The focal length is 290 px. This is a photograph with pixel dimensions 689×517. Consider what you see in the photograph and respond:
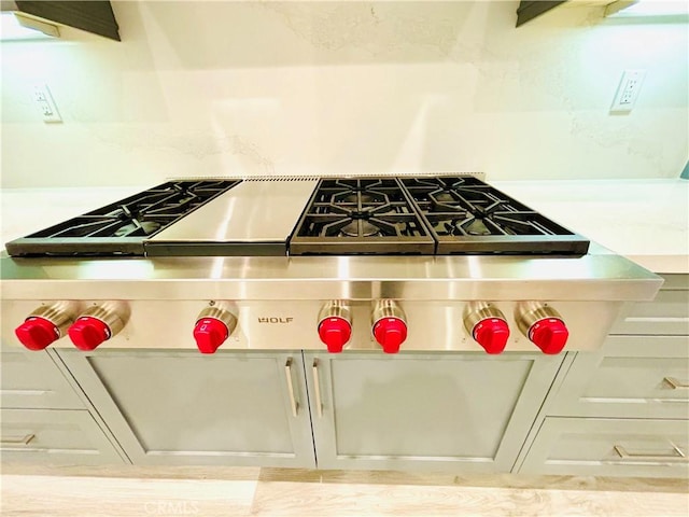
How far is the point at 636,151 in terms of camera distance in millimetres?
1006

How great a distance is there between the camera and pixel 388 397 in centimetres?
72

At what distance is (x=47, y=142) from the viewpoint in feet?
3.47

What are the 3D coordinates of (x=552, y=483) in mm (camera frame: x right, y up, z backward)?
(720, -776, -998)

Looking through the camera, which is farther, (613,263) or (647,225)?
(647,225)

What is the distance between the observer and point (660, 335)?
64cm

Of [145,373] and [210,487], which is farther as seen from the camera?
[210,487]

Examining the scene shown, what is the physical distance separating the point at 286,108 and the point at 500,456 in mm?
1274

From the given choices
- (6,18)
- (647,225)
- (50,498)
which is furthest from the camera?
(50,498)

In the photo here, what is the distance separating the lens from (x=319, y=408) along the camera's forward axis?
72 cm

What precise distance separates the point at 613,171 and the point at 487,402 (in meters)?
0.96

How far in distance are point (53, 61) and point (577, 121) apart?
69.4 inches

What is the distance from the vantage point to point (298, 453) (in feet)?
2.76

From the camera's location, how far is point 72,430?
83cm

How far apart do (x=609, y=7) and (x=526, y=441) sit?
1259 millimetres

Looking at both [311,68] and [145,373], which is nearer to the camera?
[145,373]

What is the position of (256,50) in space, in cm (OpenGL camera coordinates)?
(-29, 68, -94)

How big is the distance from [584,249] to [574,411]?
18.8 inches

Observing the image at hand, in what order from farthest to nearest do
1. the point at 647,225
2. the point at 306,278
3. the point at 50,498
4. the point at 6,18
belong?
the point at 50,498 → the point at 6,18 → the point at 647,225 → the point at 306,278

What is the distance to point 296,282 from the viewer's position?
1.51 feet

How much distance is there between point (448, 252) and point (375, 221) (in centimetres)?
18

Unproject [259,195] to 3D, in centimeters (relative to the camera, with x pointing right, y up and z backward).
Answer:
(-24, 18, -83)

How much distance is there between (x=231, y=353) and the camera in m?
0.66
